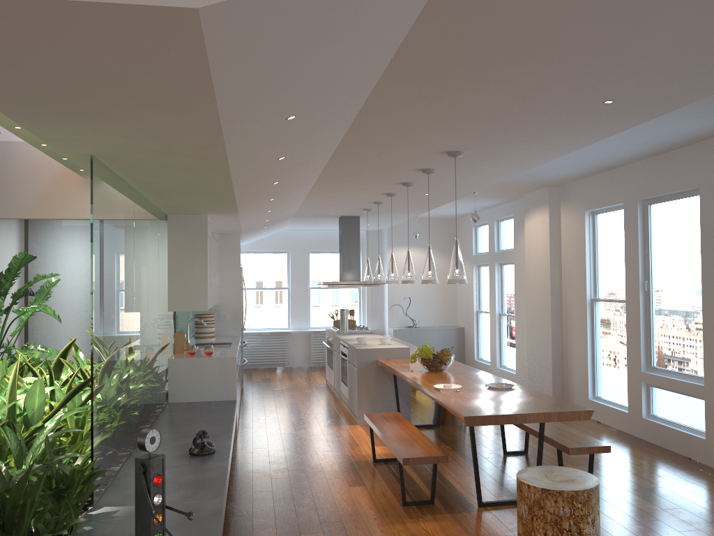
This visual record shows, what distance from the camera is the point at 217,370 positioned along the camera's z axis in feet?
20.6

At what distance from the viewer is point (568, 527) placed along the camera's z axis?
3.39 m

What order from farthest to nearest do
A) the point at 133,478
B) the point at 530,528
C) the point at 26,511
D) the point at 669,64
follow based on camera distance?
the point at 133,478
the point at 530,528
the point at 669,64
the point at 26,511

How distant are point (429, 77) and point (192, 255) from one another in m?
3.97

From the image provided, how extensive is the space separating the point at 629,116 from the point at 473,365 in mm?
7441

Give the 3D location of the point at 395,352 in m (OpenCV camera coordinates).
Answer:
(0.43, 0.94, 6.83)

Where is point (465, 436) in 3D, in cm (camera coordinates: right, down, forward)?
(109, 169, 620)

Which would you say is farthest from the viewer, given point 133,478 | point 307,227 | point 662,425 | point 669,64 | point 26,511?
point 307,227

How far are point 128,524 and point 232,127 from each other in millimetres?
2011

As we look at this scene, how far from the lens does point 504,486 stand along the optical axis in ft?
15.4

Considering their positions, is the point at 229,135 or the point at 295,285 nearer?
the point at 229,135

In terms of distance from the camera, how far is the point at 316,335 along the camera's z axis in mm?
11455

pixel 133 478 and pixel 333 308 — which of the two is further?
pixel 333 308

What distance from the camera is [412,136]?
413 cm

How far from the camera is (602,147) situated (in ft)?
17.7

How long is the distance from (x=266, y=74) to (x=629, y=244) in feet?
16.4

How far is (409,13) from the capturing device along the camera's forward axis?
220 cm

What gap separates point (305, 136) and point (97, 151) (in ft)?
3.78

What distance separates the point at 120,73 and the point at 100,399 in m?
2.08

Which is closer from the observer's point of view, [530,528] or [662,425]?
[530,528]

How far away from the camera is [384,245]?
1149cm

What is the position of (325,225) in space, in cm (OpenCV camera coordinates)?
(-53, -72, 1041)

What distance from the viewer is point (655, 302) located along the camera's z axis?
594 centimetres
